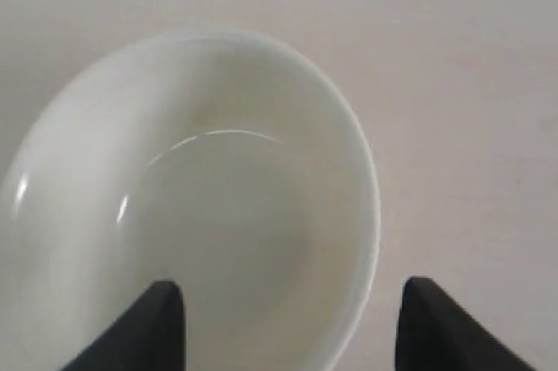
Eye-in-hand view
how far left or right do the fingers have to go to be in line with the white bowl at (201, 162)
A) 3.3 cm to the left
B) 3.3 cm to the right
A
